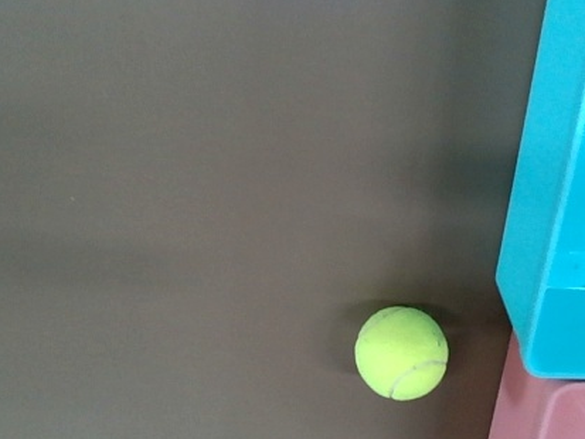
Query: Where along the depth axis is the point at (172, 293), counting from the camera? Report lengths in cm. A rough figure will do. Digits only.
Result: 42
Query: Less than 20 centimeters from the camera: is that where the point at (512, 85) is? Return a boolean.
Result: false
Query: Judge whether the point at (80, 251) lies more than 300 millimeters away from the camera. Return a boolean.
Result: true
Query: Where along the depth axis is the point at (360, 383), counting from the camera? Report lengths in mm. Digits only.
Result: 433
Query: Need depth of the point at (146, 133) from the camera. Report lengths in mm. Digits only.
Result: 379
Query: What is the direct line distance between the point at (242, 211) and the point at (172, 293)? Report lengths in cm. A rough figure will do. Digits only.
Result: 9
